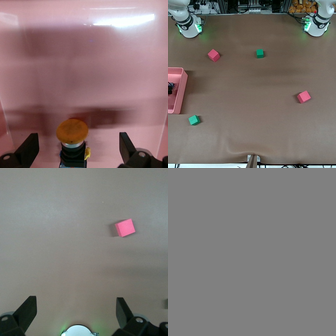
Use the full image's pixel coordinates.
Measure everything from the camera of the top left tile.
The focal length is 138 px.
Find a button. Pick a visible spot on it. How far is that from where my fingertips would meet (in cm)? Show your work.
Where the fingertips would meet: pixel (79, 135), depth ≈ 16.4 cm
Button: pixel (72, 136), depth ≈ 16.1 cm
Ahead = object depth − fingertip depth = 16.1 − 16.4 = -0.3 cm
Right of the fingertips ≈ -0.7 cm
Down from the fingertips ≈ 0.0 cm
Straight-line distance = √(ahead² + right² + down²) = √((-0.3)² + (-0.7)² + 0.0²) = 0.8 cm
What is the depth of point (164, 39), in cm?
14.1
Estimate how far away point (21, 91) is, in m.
0.17
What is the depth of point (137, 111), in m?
0.17
